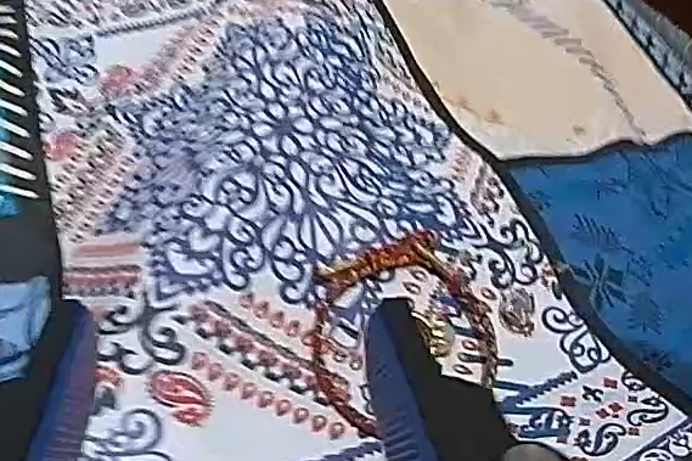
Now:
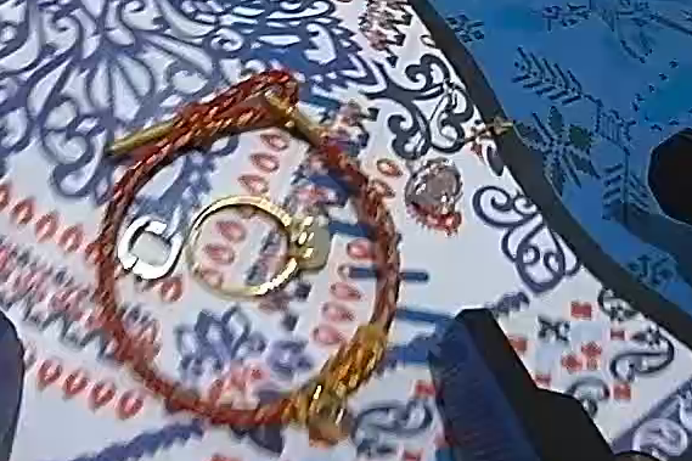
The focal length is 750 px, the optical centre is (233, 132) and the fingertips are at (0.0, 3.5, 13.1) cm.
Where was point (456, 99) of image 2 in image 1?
[532, 249]
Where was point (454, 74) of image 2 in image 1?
[531, 232]
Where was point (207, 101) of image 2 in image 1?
[378, 248]
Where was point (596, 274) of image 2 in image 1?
[621, 362]
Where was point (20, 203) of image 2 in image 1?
[259, 305]
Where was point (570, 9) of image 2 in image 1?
[614, 181]
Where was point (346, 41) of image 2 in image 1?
[461, 210]
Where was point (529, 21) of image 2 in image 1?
[584, 192]
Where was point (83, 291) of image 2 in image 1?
[302, 360]
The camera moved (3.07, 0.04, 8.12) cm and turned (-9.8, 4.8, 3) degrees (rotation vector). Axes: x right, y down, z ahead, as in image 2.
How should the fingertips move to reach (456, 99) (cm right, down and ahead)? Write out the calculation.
Same point in image 1: (532, 249)
Lens distortion: too large to triangulate
Depth ≈ 16.4 cm
Right of the camera = (x − centre x) × depth / focal length = (456 − 233) × 16.4 / 750 = 4.9 cm
Down from the camera = (y − centre y) × depth / focal length = (99 − 132) × 16.4 / 750 = -0.7 cm
From the fingertips = (right, down, depth) − fingertips = (4.9, -0.7, 16.4) − (0.0, 3.5, 13.1) = (4.9, -4.2, 3.3) cm
Between the fingers? no
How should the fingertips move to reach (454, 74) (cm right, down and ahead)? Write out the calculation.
Same point in image 1: (531, 232)
Lens distortion: too large to triangulate
Depth ≈ 16.8 cm
Right of the camera = (x − centre x) × depth / focal length = (454 − 233) × 16.8 / 750 = 5.0 cm
Down from the camera = (y − centre y) × depth / focal length = (74 − 132) × 16.8 / 750 = -1.3 cm
From the fingertips = (right, down, depth) − fingertips = (5.0, -1.3, 16.8) − (0.0, 3.5, 13.1) = (5.0, -4.8, 3.7) cm
Between the fingers? no
